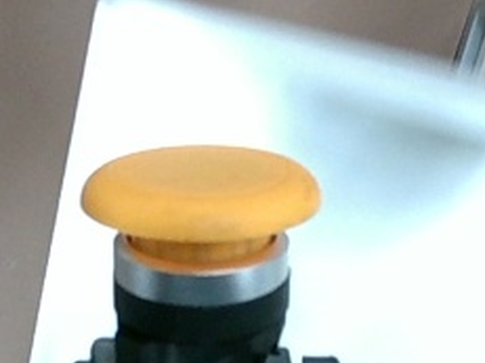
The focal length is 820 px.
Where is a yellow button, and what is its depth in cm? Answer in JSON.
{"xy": [190, 204], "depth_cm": 12.8}
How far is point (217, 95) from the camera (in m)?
0.255
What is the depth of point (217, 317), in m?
0.129
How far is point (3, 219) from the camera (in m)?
0.458
